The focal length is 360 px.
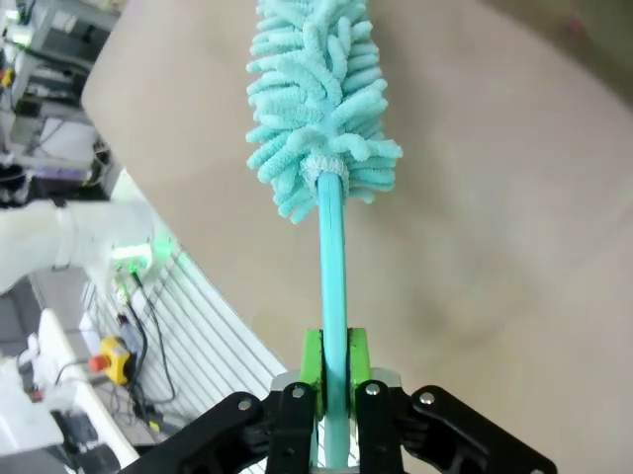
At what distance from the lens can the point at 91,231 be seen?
1.728 feet

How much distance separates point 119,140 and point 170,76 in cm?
13.8

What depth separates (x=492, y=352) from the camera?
27.2cm

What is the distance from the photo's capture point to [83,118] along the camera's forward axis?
1648 mm

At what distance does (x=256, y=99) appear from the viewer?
14.7 cm

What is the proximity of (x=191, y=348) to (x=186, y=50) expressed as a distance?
50.2 centimetres

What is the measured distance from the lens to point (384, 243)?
1.025ft

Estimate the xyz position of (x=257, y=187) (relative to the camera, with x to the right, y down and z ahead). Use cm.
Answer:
(-6.0, -6.1, 37.0)

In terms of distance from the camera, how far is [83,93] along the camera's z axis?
547mm

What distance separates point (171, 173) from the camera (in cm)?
42.7

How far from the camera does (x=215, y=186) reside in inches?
15.56

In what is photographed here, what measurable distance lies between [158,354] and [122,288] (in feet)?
0.511

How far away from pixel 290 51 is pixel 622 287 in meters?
0.306

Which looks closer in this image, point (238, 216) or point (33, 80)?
point (238, 216)

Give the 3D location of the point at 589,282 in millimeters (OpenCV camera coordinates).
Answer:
(228, 31, 232)

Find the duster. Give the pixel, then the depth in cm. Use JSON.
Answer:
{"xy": [316, 99], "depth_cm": 14.0}

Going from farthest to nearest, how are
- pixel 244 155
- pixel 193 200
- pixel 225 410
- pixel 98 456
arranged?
pixel 98 456 > pixel 193 200 > pixel 244 155 > pixel 225 410

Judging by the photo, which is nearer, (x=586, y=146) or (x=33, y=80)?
(x=586, y=146)
